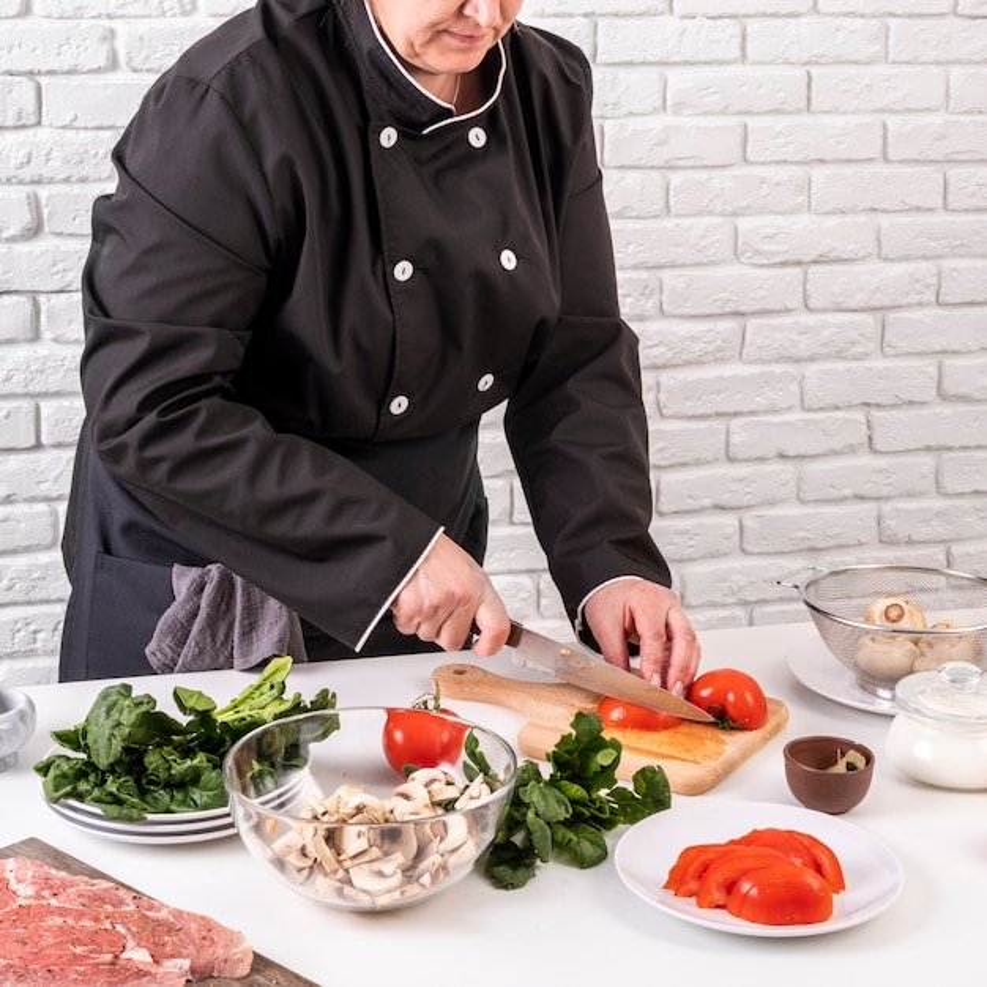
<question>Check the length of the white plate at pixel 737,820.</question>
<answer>0.21 meters</answer>
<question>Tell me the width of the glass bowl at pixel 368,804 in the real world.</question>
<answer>0.19 meters</answer>
